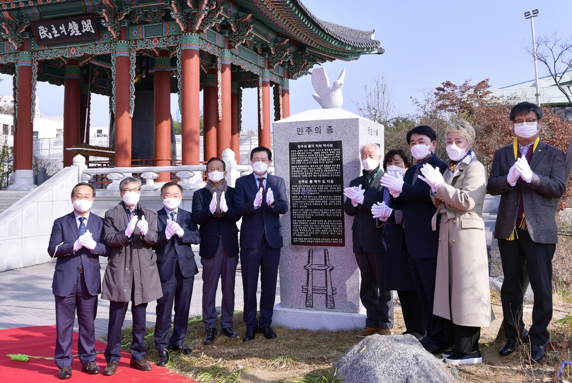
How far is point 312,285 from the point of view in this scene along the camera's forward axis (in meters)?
4.98

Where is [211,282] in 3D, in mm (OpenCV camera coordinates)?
(-706, 865, 4621)

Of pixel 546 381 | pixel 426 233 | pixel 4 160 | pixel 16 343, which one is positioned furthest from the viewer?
pixel 4 160

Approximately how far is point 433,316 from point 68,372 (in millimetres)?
2873

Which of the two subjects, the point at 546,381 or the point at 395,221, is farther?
the point at 395,221

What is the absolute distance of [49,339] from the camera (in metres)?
4.89

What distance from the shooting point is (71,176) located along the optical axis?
1055 cm

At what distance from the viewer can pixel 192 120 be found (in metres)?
11.0

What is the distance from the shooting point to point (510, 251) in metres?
3.75

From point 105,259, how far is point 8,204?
127 inches

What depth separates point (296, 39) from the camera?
13.8 m

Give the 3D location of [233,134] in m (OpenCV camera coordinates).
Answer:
(-1.69, -1.85, 15.77)

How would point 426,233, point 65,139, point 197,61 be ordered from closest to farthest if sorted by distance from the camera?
point 426,233 < point 197,61 < point 65,139

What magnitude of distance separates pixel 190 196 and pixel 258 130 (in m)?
5.44

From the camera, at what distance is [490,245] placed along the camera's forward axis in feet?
28.0

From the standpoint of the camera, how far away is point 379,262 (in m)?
4.43

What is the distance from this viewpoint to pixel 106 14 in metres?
10.9

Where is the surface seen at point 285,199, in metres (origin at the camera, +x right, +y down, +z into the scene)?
(0.00, 0.08, 4.70)

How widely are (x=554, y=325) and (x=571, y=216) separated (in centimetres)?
702

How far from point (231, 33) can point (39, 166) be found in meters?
14.9

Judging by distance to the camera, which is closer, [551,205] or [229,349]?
[551,205]

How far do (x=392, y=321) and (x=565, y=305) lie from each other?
2.52m
